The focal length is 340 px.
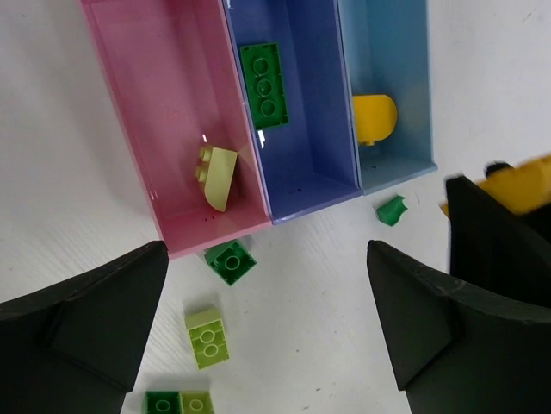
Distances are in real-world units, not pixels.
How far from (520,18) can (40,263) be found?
520mm

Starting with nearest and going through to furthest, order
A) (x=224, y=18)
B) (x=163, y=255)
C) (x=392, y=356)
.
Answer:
(x=392, y=356) < (x=163, y=255) < (x=224, y=18)

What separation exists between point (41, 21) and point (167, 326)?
0.252m

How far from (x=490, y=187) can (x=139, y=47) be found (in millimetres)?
246

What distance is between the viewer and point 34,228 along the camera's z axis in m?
0.247

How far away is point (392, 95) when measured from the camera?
29.4cm

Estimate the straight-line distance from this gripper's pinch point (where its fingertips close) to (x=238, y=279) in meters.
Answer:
0.155

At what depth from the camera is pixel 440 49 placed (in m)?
0.334

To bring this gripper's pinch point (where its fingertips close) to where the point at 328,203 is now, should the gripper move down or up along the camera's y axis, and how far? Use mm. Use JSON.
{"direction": "up", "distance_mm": 22}

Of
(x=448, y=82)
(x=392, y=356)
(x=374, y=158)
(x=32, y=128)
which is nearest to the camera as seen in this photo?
(x=392, y=356)

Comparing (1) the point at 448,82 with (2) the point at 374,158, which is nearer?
(2) the point at 374,158

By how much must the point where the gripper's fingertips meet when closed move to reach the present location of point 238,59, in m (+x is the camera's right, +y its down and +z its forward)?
(-0.018, -0.107, 0.051)

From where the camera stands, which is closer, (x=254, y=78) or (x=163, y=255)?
(x=163, y=255)

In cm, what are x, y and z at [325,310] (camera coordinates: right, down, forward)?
(5.3, 10.9, 37.2)

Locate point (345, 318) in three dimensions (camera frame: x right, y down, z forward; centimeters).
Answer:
(7.8, 12.2, 38.6)

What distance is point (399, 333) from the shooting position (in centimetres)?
11.1

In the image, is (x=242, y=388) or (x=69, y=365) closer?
(x=69, y=365)

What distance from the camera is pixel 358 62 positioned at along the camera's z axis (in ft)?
0.987

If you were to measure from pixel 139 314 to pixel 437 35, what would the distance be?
36.2 centimetres

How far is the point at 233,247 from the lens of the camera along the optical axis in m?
0.294

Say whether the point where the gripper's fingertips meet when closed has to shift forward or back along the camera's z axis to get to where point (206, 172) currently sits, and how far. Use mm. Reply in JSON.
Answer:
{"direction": "forward", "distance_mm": 101}

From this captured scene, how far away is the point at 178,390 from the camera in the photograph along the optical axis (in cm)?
33.1

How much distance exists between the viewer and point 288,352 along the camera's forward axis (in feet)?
1.210

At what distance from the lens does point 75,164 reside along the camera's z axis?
0.245 m

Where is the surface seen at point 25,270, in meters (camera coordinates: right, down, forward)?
(-0.192, 0.044, 0.253)

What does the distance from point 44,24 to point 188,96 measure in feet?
0.325

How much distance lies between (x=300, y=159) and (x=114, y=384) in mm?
238
